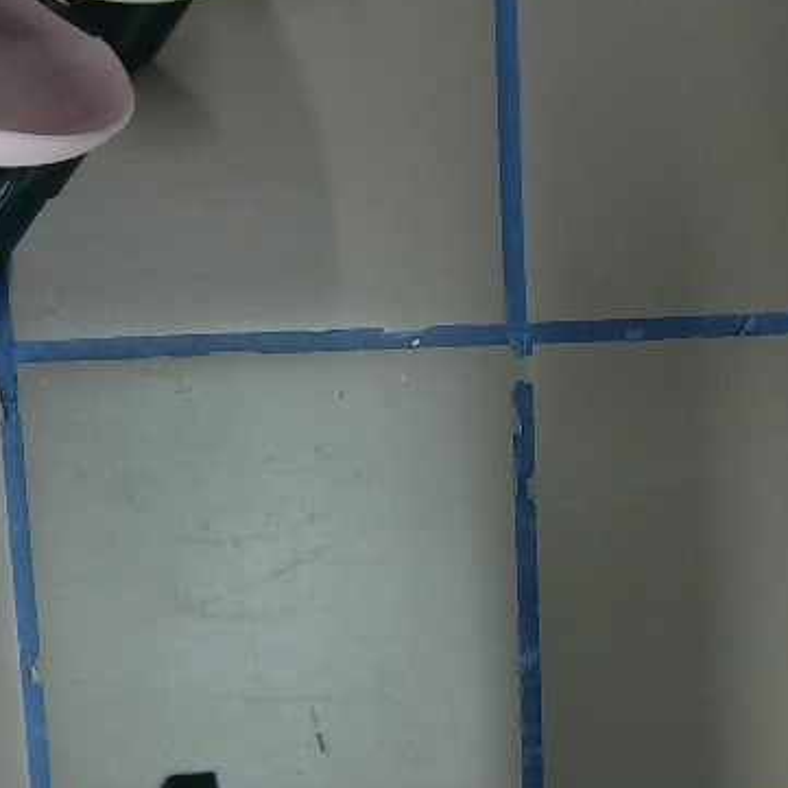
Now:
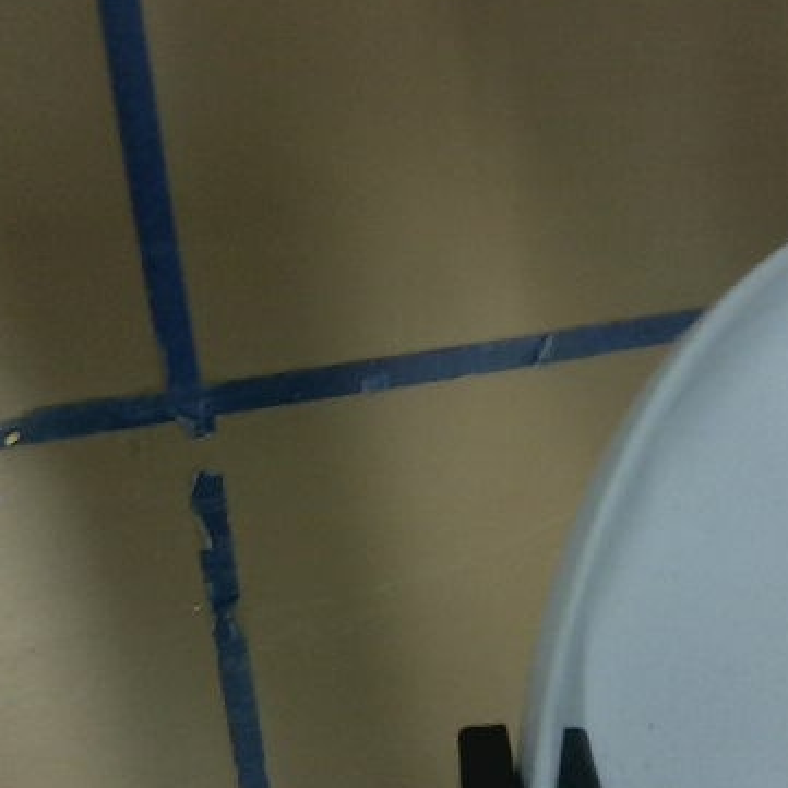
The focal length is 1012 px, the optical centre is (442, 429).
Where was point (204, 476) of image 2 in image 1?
[522, 383]
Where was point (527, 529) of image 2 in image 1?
[732, 456]
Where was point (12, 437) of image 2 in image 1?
[416, 341]
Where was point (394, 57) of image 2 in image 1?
[659, 137]
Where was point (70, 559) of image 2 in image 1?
[435, 427]
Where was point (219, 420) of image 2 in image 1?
[535, 347]
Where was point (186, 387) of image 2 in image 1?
[518, 323]
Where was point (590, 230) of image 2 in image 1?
[780, 247]
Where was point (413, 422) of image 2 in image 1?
[657, 364]
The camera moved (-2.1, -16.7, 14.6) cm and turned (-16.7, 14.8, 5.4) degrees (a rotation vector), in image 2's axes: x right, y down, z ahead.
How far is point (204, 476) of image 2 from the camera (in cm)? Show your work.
Same point in image 1: (522, 383)
Lens distortion: small
With the camera's turn undone = (522, 383) rotated by (16.7, -14.8, -5.4) degrees = (234, 75)
Shift in y = 75 - 476 = -401 px
Pixels from centre = 75 - 429 = -354 px
Depth = (focal length · move down - pixels from centre · move ahead) / shift = (1012 · (-16.7) - (-354) · 14.6) / (-401) = (-16900.4 - (-5168.4)) / (-401) = -11732 / (-401) = 29.3 cm
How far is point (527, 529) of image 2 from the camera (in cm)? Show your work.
Same point in image 1: (732, 456)
Lens distortion: small
With the camera's turn undone = (732, 456) rotated by (16.7, -14.8, -5.4) degrees = (454, 143)
Shift in y = 143 - 529 = -386 px
Pixels from centre = 143 - 429 = -286 px
Depth = (focal length · move down - pixels from centre · move ahead) / shift = (1012 · (-16.7) - (-286) · 14.6) / (-386) = (-16900.4 - (-4175.6)) / (-386) = -12724.8 / (-386) = 33.0 cm
